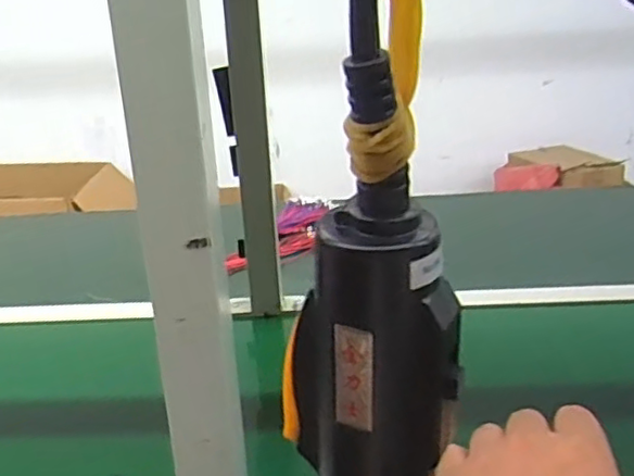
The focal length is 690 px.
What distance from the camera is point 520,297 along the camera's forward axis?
910 mm

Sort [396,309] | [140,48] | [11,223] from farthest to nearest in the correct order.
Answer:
[11,223] > [140,48] > [396,309]

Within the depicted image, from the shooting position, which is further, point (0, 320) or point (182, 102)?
point (0, 320)

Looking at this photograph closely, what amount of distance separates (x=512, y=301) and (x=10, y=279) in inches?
36.83

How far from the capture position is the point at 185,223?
386mm

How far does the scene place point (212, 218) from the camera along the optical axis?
1.263 ft

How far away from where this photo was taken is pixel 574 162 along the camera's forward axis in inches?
75.91

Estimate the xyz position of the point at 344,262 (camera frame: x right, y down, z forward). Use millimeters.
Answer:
(7, 6, 172)

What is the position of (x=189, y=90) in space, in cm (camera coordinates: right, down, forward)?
(-6.6, -7.6, 35.3)

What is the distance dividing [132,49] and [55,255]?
1063 mm

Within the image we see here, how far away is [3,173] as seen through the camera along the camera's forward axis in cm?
251.1

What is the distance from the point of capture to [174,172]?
0.372m

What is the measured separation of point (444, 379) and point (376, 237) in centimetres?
4.2

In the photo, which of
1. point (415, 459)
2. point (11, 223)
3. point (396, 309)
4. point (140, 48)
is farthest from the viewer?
point (11, 223)

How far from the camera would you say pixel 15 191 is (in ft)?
8.198

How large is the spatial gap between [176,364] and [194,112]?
155 millimetres

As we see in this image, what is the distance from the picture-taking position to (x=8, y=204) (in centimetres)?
216.5

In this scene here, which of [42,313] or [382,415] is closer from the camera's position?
[382,415]

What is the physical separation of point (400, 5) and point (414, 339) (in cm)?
7.9

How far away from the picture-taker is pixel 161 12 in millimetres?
338

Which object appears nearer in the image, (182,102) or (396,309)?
(396,309)

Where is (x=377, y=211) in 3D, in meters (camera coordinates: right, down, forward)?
(0.014, -0.006, 0.167)

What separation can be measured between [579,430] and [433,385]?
0.205 m
